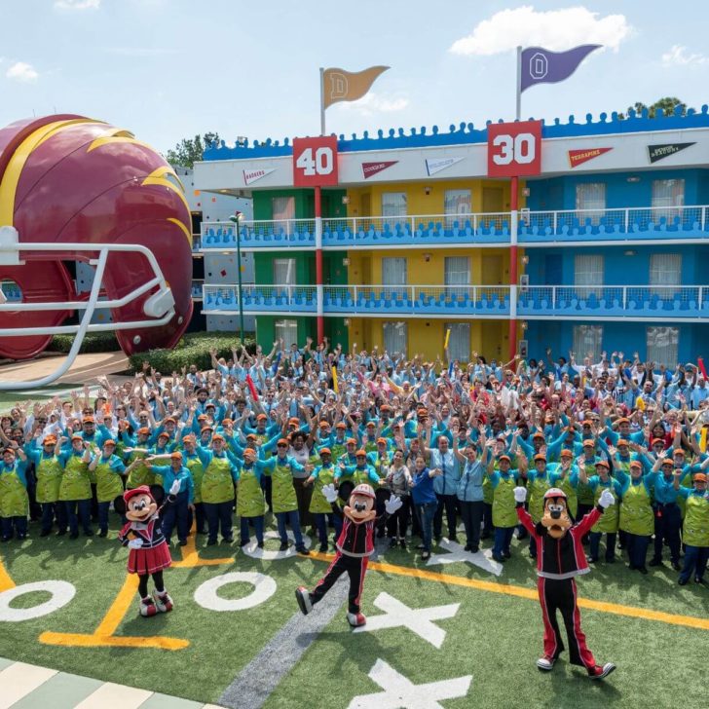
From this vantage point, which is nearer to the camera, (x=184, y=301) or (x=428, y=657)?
(x=428, y=657)

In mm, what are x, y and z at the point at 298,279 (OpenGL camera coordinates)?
(-2141, 2885, -26031)

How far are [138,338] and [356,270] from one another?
27.3ft

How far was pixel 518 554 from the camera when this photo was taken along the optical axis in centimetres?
922

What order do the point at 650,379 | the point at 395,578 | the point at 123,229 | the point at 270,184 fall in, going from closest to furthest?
the point at 395,578
the point at 650,379
the point at 123,229
the point at 270,184

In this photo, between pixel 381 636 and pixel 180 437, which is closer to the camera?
pixel 381 636

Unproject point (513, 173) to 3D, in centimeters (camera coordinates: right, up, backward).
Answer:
(503, 570, -2150)

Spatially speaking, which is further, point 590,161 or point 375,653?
point 590,161

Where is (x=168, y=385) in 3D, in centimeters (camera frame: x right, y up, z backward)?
(-379, -63, -1390)

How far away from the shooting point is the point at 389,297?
24469mm

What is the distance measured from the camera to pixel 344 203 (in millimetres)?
25422

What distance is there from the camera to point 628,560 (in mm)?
8977

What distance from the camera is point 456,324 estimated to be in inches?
955

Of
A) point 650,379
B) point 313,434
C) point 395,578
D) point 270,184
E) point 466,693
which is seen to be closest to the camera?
point 466,693

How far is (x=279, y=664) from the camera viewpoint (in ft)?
22.3

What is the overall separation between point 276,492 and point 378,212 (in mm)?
17106

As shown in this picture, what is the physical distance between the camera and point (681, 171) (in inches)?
835

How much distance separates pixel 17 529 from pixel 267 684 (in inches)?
219

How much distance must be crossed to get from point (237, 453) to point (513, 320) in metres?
13.9

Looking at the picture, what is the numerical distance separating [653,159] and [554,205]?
3425 millimetres

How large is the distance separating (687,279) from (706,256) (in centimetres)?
103

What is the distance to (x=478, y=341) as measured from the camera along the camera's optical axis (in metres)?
24.0

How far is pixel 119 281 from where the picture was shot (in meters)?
20.3
